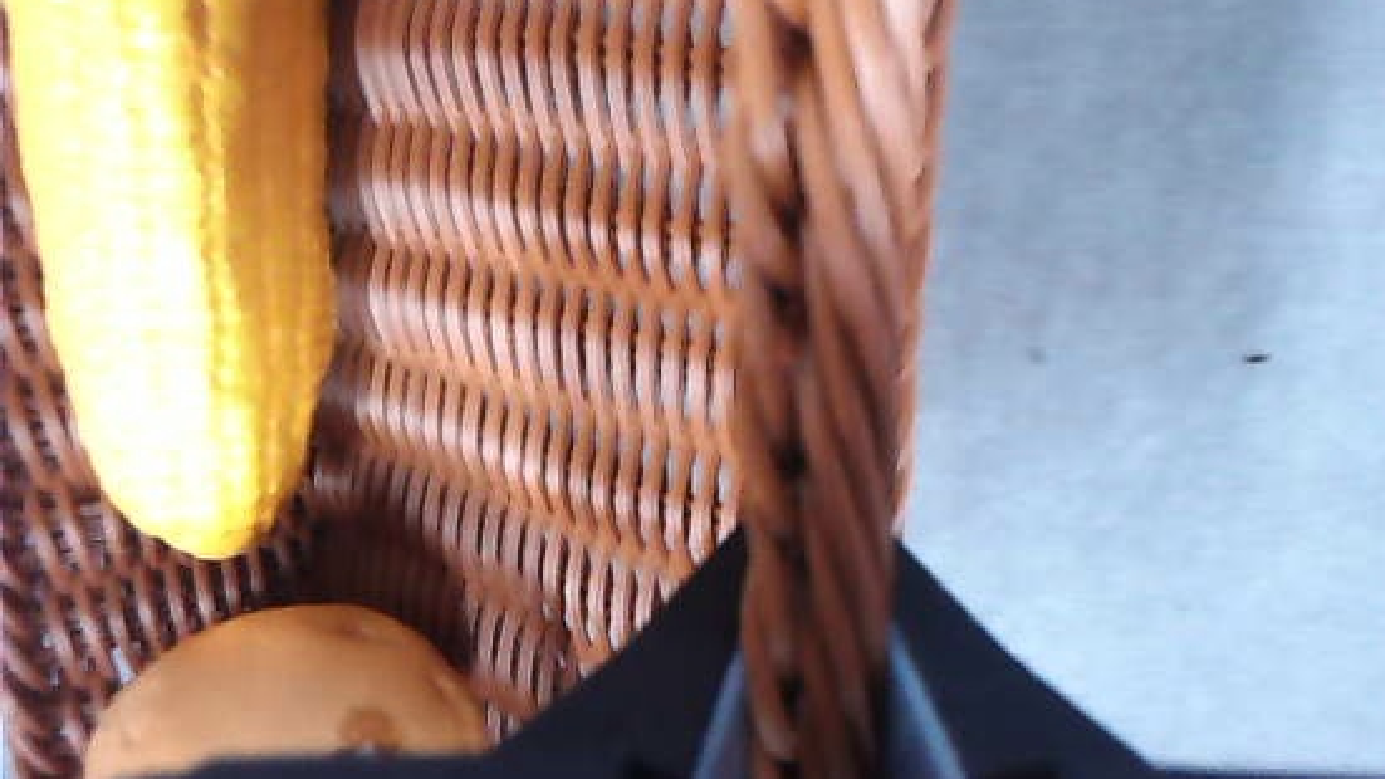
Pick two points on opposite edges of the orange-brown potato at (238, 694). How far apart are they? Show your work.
Actual span ~ 6.1 cm
Endpoints: (107, 710), (457, 670)
Span in the image = sqrt((457 - 107)**2 + (710 - 670)**2) = 352 px
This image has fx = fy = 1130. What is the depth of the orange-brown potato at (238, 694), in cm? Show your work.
Depth = focal length * actual span / span in the image = 1130 * 6.1 / 352 = 19.6 cm
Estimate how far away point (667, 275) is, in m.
0.177
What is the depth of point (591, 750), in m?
0.080
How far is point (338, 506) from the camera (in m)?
0.222
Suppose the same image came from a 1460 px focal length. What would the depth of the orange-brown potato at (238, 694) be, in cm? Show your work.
Depth = focal length * actual span / span in the image = 1460 * 6.1 / 352 = 25.3 cm
